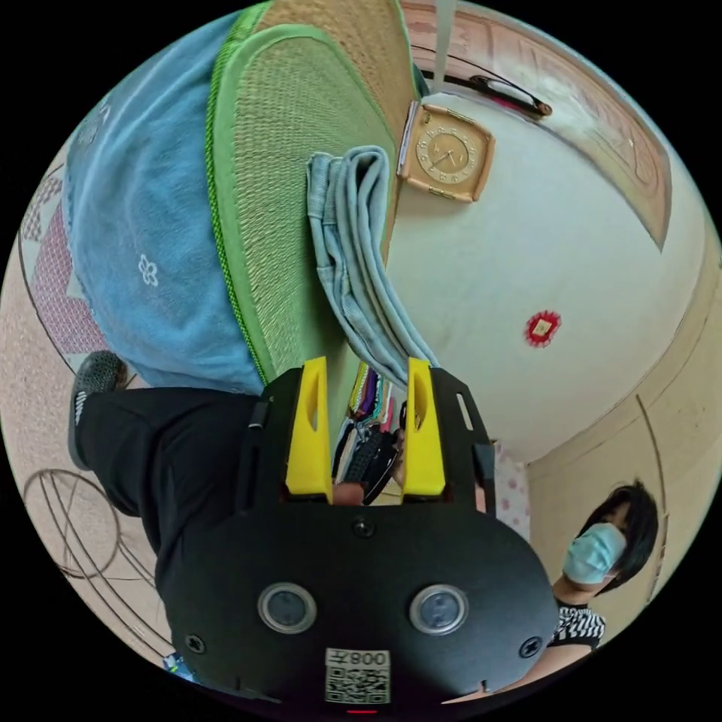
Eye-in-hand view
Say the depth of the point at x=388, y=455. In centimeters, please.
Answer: 112.1cm
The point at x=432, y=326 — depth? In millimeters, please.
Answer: 1316mm
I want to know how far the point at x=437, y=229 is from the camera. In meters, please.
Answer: 0.890m
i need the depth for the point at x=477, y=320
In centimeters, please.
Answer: 120.3cm
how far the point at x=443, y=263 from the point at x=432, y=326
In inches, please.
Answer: 16.6in
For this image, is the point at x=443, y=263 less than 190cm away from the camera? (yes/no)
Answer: yes
